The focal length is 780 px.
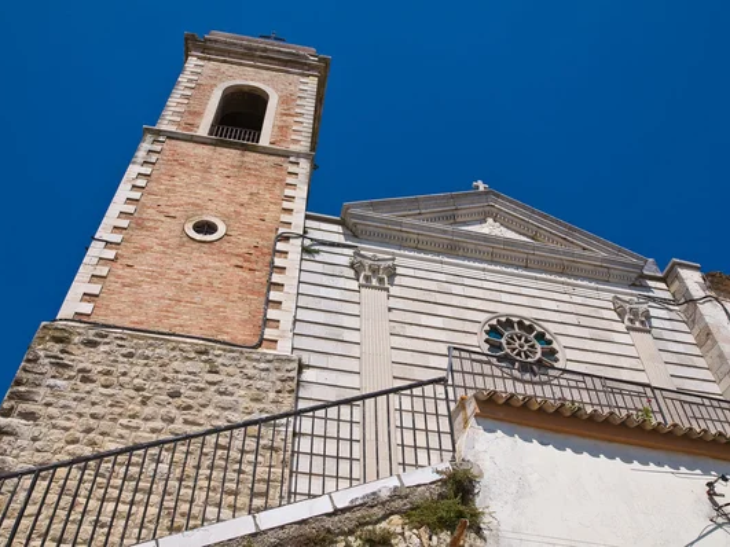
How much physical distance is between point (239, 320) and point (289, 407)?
1.93 meters

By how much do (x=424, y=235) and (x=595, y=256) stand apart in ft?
11.6

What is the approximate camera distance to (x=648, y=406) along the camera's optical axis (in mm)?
10254

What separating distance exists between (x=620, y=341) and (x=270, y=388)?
265 inches

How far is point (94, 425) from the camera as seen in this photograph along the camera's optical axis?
9531 millimetres

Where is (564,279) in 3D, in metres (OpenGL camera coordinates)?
(3.89, -0.12, -15.08)

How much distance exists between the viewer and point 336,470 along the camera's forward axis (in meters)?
9.89

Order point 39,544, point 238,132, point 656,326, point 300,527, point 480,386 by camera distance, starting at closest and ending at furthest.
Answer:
point 300,527
point 39,544
point 480,386
point 656,326
point 238,132

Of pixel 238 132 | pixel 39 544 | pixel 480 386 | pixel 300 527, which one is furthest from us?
pixel 238 132

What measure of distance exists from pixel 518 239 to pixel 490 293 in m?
1.93

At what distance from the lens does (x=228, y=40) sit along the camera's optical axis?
20386mm

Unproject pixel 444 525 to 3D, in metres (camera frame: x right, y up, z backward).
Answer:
(0.70, -2.22, -6.80)

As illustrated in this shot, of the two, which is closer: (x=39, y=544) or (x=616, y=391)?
(x=39, y=544)

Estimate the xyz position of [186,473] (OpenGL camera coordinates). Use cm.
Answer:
(-207, -232, -900)

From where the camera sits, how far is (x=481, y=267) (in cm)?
1470

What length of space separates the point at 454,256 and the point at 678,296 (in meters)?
4.64

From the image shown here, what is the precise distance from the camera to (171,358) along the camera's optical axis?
34.9ft

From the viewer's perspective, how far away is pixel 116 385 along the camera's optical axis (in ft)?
33.1

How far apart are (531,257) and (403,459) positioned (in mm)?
6754

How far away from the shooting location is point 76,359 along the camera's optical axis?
1026 cm

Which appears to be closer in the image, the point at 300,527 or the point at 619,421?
the point at 300,527

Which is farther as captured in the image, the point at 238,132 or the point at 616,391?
the point at 238,132

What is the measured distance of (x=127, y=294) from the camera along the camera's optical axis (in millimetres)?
11651
